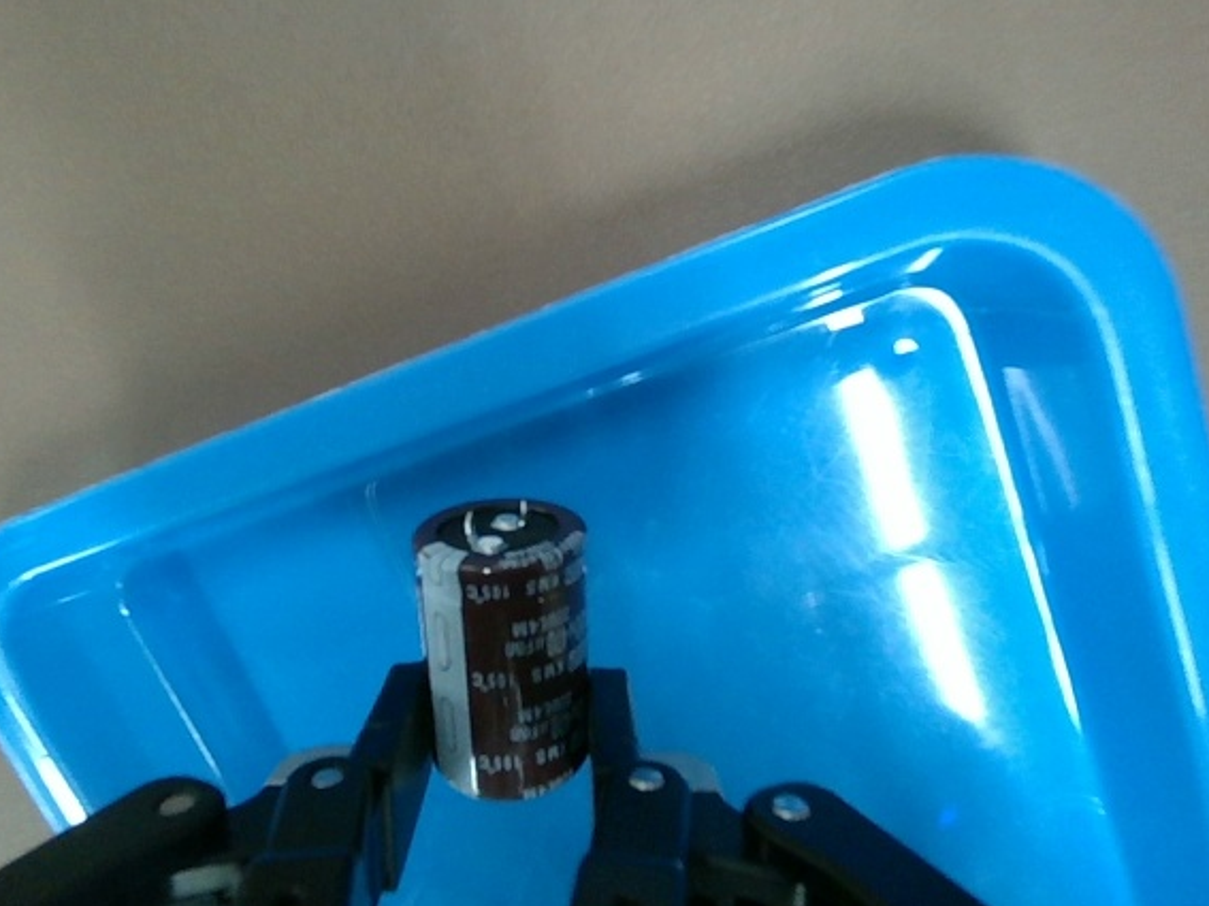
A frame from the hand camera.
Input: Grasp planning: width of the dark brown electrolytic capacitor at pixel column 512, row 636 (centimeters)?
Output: Around 2.7 centimeters
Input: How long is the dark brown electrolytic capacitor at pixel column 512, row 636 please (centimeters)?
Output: Around 5.0 centimeters
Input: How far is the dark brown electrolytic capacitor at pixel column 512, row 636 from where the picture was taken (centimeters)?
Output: Around 12.9 centimeters
